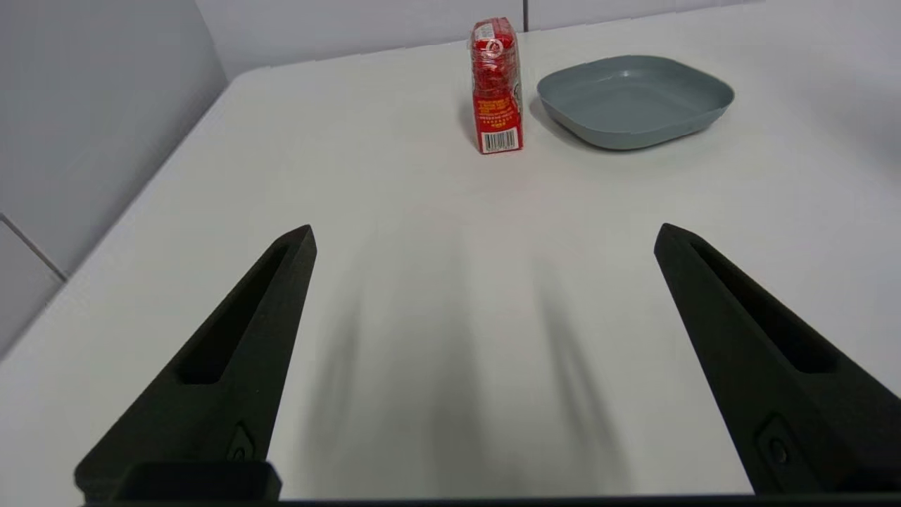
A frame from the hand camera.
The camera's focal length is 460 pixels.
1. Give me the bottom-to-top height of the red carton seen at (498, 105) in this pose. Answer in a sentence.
I'd say 88 mm.
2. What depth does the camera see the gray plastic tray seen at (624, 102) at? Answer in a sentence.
The camera is 394 mm from the gray plastic tray seen at (624, 102).
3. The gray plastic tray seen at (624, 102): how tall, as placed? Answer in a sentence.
It's 20 mm tall.
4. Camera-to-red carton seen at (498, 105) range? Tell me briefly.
Depth: 330 mm.
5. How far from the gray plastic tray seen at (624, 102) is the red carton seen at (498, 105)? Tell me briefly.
About 135 mm apart.
